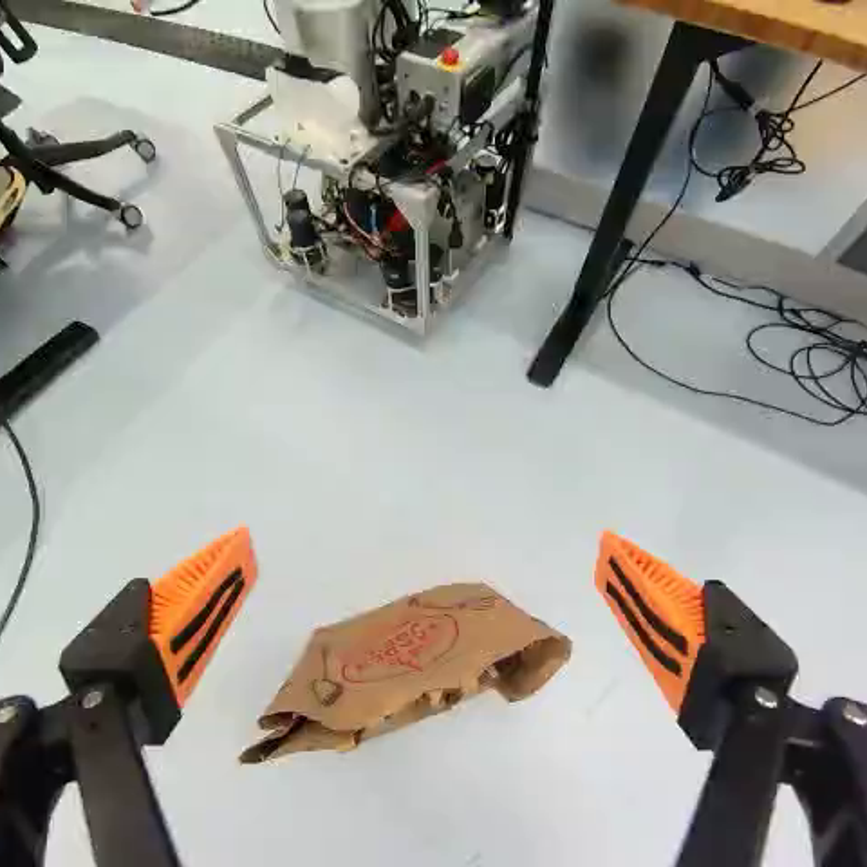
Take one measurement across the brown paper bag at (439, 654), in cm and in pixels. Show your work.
Real span ≈ 33.8 cm
Edge pixels: (270, 704), (544, 624)
Apparent span = √((544 − 270)² + (704 − 624)²) = 285 px
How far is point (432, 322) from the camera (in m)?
1.139
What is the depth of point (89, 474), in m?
0.951
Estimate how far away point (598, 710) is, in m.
0.739
